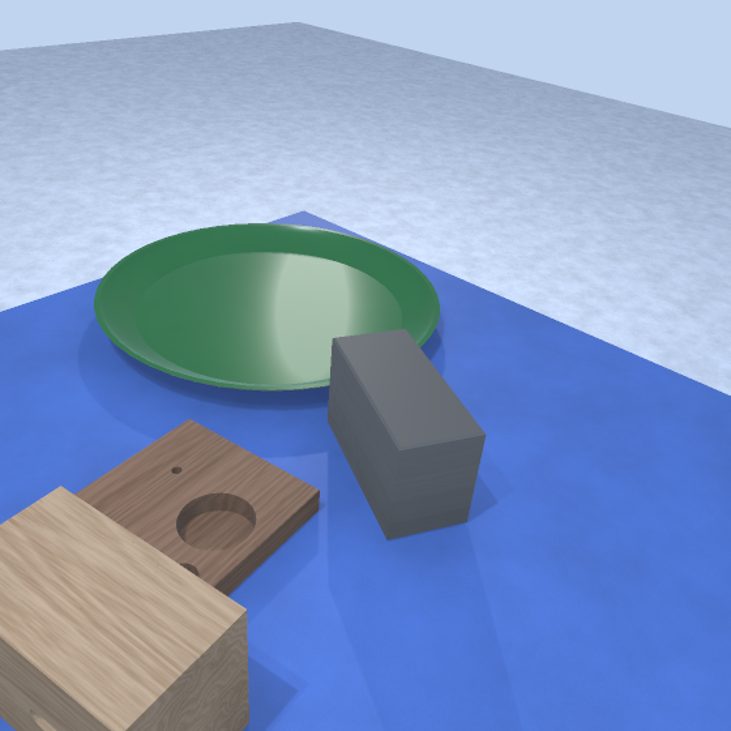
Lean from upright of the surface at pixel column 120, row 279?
54 degrees
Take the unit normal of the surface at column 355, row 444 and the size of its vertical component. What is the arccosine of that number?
90 degrees
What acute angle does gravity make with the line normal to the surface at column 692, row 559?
0 degrees
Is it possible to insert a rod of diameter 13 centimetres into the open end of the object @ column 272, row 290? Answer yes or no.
yes
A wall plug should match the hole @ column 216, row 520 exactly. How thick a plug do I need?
4 centimetres
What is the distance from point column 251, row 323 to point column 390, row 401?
20 centimetres
